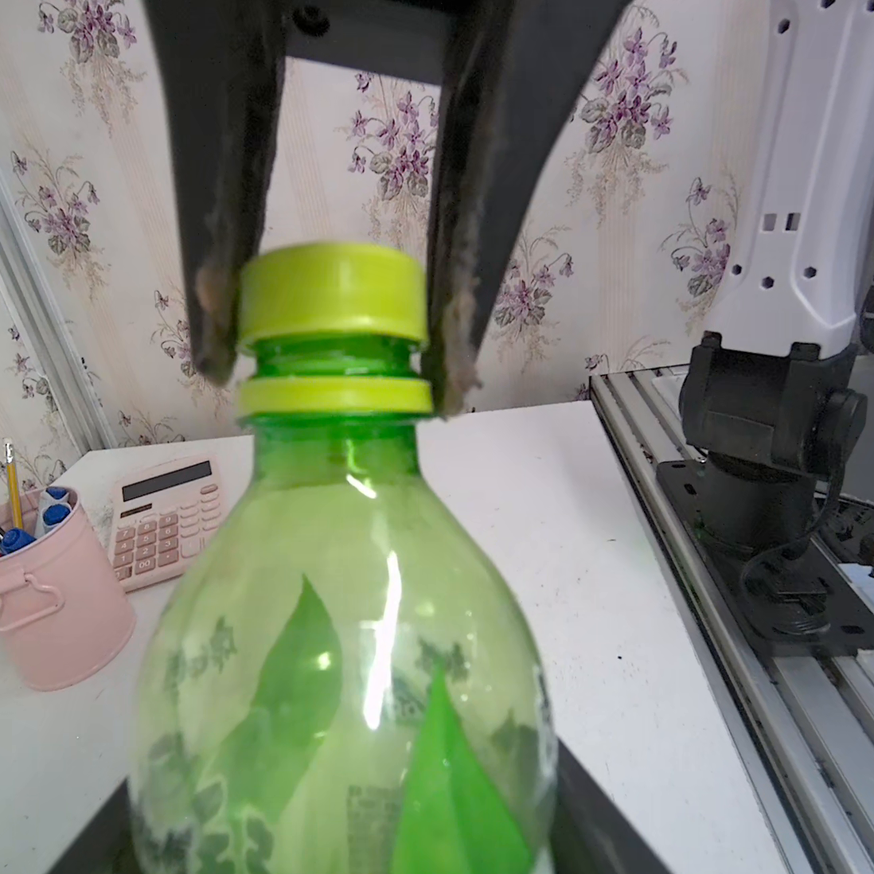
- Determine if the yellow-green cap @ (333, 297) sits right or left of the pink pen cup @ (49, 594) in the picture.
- Right.
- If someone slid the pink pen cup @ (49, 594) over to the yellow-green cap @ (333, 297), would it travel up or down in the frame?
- Up.
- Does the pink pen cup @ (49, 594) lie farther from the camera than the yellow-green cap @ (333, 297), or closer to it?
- Farther.
